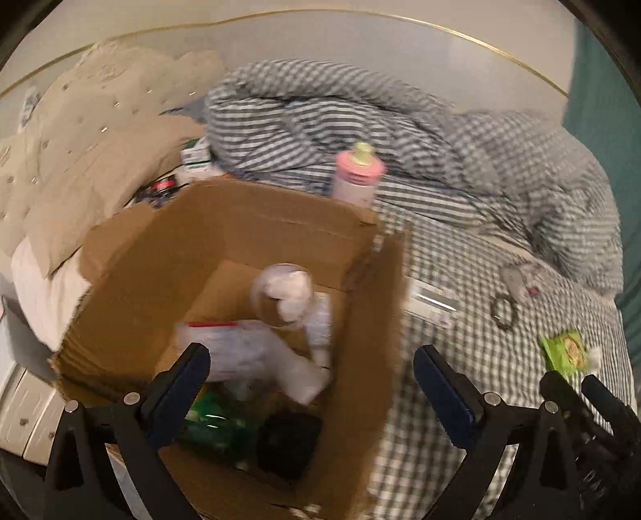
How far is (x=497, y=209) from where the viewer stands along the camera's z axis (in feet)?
1.549

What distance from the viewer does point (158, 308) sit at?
24.7 cm

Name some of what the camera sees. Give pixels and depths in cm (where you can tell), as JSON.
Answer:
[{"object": "clear plastic jar", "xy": [283, 296]}, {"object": "cardboard box", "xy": [240, 225], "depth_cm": 31.9}, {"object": "rumpled checked duvet", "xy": [402, 136], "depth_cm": 43.8}, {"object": "green packet", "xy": [216, 423], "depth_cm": 19.4}]

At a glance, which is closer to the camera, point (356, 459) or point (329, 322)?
point (356, 459)

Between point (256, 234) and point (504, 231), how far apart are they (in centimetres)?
57.8

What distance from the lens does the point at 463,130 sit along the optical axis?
0.381 metres

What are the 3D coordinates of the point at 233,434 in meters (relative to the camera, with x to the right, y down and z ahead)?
(-0.088, 0.176, 0.197)

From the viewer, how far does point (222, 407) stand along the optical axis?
0.209 metres

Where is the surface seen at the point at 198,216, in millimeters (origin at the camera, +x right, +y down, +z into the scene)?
(-154, -57, 288)

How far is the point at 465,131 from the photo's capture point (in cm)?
37.9

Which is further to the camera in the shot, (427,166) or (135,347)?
(427,166)

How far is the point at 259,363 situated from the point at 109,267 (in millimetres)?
177

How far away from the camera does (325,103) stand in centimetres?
46.7

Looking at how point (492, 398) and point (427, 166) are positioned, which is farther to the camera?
point (427, 166)

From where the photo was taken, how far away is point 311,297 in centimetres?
29.4

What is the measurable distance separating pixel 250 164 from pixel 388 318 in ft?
1.540

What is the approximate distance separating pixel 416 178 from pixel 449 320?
12.17 inches

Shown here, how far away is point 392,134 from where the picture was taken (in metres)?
0.452
